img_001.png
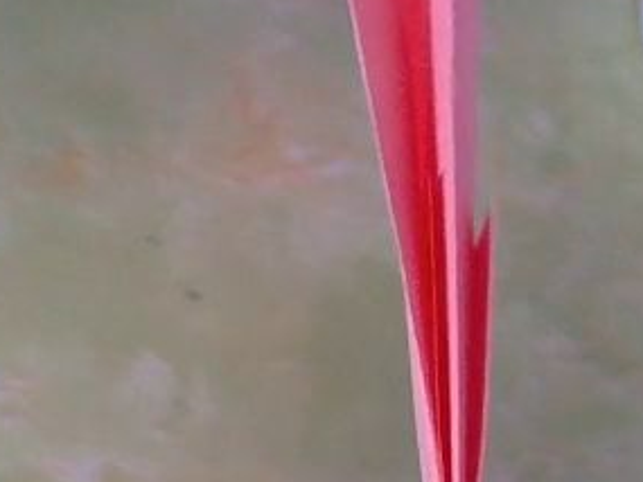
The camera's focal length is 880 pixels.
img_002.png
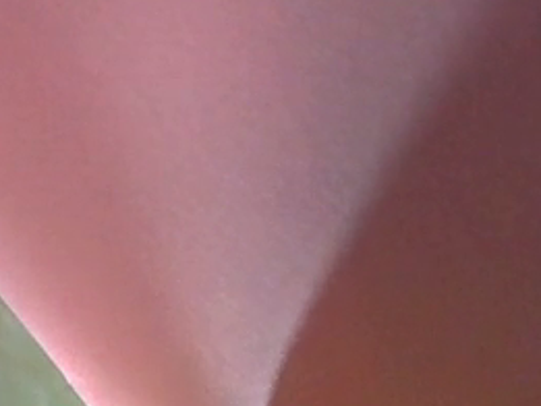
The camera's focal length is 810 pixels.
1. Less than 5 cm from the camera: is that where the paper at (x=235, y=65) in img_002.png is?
no
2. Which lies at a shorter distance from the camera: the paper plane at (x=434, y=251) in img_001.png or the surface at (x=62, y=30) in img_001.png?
the paper plane at (x=434, y=251) in img_001.png
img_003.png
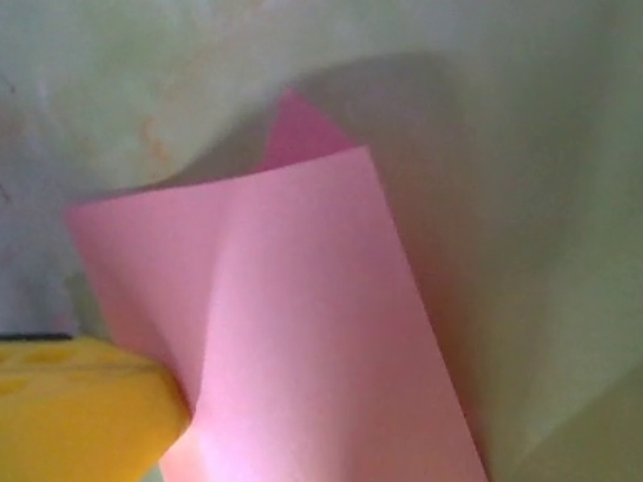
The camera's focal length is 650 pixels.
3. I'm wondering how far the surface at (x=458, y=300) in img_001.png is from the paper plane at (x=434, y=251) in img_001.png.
about 0.7 cm
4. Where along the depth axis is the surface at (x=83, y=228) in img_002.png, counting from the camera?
about 9.5 cm
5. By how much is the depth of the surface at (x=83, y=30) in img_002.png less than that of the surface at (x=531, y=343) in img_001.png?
17.2 cm
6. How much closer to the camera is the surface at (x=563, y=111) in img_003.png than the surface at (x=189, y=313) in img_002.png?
2.4 cm
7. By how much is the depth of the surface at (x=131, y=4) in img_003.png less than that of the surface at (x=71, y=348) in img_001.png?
11.2 cm
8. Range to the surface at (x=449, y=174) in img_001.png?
about 9.7 cm
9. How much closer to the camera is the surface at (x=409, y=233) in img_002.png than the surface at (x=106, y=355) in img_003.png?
7.7 cm
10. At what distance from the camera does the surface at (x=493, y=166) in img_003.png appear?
about 7.3 cm
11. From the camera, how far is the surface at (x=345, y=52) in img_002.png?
about 6.2 cm
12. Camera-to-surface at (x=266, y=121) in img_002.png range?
about 6.9 cm
